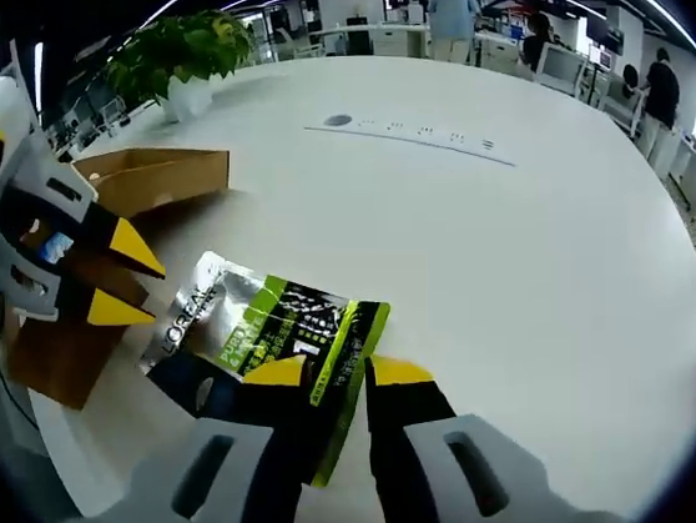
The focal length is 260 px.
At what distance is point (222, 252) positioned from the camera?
0.21 metres

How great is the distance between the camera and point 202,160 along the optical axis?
0.20 m

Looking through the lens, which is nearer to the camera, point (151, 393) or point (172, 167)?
point (151, 393)

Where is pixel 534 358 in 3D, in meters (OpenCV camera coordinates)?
(0.123, 0.066, 0.133)

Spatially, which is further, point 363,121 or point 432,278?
point 363,121

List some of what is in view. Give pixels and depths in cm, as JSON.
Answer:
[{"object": "potted plant", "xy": [178, 55], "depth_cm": 34.5}, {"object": "round white table", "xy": [523, 235], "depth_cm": 19.2}, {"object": "brown cardboard shoe box", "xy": [124, 197], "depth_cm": 13.8}]

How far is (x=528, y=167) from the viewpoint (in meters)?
0.25

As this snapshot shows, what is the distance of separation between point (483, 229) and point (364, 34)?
4.92 metres

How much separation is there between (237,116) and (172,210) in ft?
0.91

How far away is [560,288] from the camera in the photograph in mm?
157

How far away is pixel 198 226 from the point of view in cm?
23.6

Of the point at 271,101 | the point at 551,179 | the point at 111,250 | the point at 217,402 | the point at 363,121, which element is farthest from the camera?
the point at 271,101

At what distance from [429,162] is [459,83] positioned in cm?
38.3

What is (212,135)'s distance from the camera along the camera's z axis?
38.4 centimetres

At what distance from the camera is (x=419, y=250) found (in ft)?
0.64

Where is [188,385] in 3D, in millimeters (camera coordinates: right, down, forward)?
(-106, 86, 141)

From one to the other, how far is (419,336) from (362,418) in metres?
0.06

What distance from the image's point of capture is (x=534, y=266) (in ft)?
0.57
